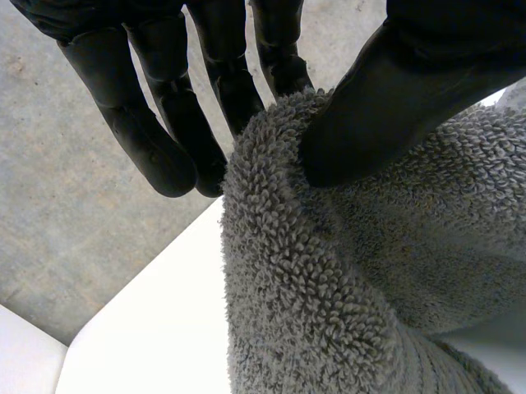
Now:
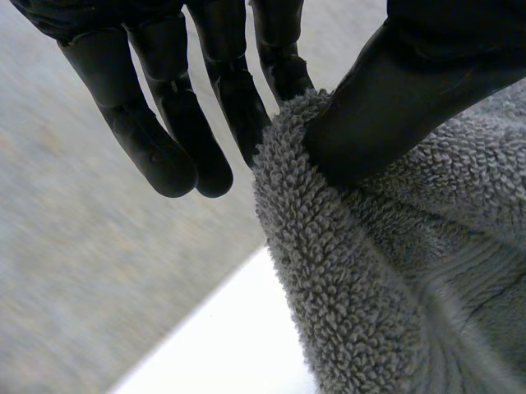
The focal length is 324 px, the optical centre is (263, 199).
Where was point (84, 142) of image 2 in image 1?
[55, 72]
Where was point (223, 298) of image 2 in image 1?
[202, 222]
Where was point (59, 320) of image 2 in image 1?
[52, 243]
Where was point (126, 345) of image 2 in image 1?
[117, 266]
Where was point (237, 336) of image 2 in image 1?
[210, 251]
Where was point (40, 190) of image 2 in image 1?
[18, 122]
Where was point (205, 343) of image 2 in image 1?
[183, 259]
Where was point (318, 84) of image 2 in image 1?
hidden
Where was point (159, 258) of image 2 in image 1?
[140, 187]
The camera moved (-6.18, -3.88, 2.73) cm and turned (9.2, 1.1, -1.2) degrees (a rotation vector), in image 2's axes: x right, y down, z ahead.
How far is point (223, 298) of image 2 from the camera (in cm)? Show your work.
In image 1: (202, 222)
Lens distortion: small
With the camera's turn undone = (202, 222) rotated by (-9.2, -1.1, 1.2) degrees = (193, 274)
Disparity in x = 193 − 223 = -30 px
Pixels from centre = 193 − 263 = -70 px
Depth = (focal length × move right − pixels from centre × move ahead) ÷ disparity = (324 × (-6.18) − (-70) × 2.73) ÷ (-30) = (-2002.32 − (-191.1)) ÷ (-30) = -1811.22 ÷ (-30) = 60.4 cm
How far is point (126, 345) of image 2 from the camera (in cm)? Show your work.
In image 1: (117, 266)
Lens distortion: small
With the camera's turn undone = (117, 266) rotated by (-9.2, -1.1, 1.2) degrees = (100, 320)
Disparity in x = 100 − 126 = -26 px
Pixels from centre = 100 − 263 = -163 px
Depth = (focal length × move right − pixels from centre × move ahead) ÷ disparity = (324 × (-6.18) − (-163) × 2.73) ÷ (-26) = (-2002.32 − (-444.99)) ÷ (-26) = -1557.33 ÷ (-26) = 59.9 cm
